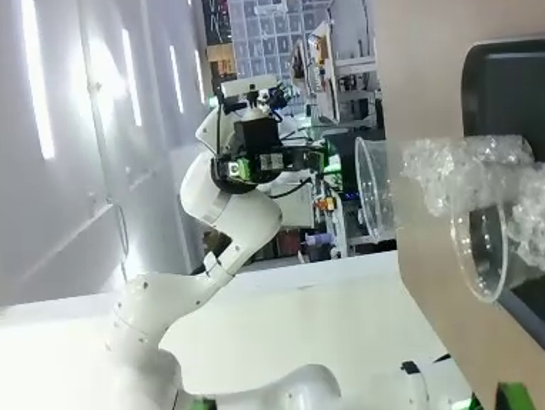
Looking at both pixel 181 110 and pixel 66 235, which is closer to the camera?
pixel 66 235

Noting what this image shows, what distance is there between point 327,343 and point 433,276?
123.6cm

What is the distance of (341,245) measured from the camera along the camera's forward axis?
9.689 feet

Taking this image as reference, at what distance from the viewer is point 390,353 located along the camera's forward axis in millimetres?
1956

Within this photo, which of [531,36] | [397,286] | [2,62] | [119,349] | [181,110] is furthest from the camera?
[181,110]

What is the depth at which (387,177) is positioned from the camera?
0.443 m

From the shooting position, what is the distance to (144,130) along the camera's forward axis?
16.979 feet

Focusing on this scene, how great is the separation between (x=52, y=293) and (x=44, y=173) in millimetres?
749

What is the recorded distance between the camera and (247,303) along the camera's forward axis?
190.5cm

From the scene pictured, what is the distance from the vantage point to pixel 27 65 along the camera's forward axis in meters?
2.910

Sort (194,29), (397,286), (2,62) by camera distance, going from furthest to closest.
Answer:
(194,29)
(2,62)
(397,286)

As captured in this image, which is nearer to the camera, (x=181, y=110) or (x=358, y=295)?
(x=358, y=295)

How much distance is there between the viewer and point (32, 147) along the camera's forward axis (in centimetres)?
289.0

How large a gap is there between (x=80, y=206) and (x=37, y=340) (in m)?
1.742

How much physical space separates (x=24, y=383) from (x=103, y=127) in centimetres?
260.5

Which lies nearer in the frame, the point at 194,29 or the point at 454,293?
the point at 454,293

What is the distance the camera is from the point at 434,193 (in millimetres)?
409

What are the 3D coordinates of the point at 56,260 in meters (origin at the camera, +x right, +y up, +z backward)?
(-1.369, -0.329, -3.012)

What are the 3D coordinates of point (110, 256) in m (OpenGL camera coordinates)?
(-1.299, -0.393, -3.926)

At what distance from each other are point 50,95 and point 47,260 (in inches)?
44.21

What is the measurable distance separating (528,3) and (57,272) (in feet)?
10.184

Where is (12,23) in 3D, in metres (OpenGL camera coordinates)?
(-1.594, 1.116, -2.703)

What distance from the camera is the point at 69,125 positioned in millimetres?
3468
